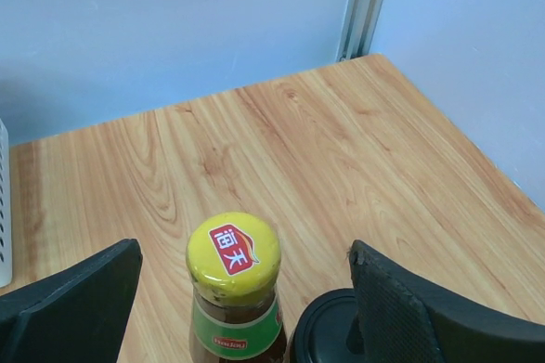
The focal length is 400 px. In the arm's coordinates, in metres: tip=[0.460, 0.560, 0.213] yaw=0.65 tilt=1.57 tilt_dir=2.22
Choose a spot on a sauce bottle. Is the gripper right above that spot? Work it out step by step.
Sauce bottle: pixel (234, 254)
Going straight down, the gripper lands at: (240, 249)
Error right in the picture: about -0.001 m
Error up in the picture: about -0.010 m
Picture right, in the arm's axes = (cos(yaw), sin(yaw)) = (cos(0.65), sin(0.65)) = (0.796, 0.605)
Picture up, in the arm's axes = (-sin(yaw), cos(yaw)) = (-0.605, 0.796)
Move = error right * picture right + error up * picture up = -0.001 * (0.796, 0.605) + (-0.010) * (-0.605, 0.796) = (0.005, -0.009) m
Goal = tip + move = (0.460, 0.560) + (0.005, -0.009) = (0.465, 0.551) m
Length of the move = sqrt(0.005^2 + (-0.009)^2) = 0.010 m
Lined up (within 0.02 m)? 0.010 < 0.02, so yes
